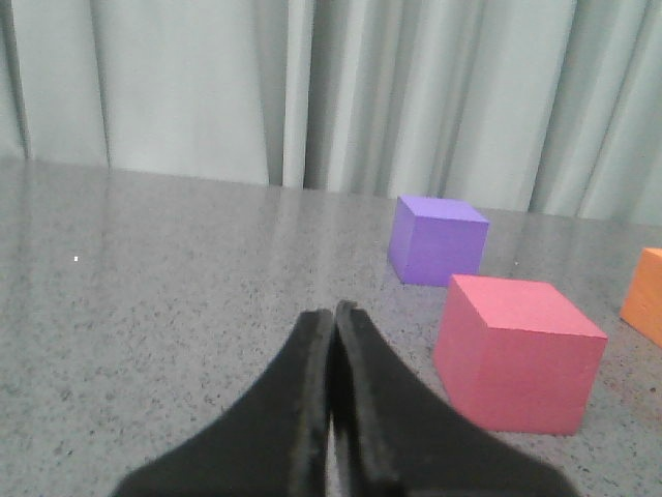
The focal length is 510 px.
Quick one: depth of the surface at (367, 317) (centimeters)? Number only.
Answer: 11.4
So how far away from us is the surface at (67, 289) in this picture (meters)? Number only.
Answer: 0.336
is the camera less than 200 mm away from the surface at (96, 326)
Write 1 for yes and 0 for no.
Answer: 0
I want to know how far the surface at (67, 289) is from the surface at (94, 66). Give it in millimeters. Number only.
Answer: 366
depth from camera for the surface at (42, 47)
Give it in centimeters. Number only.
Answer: 58.2
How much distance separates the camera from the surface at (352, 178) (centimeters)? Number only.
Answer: 68.3
